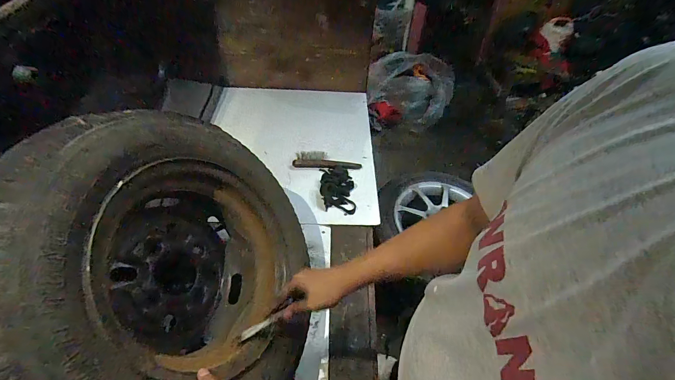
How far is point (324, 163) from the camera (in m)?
0.959
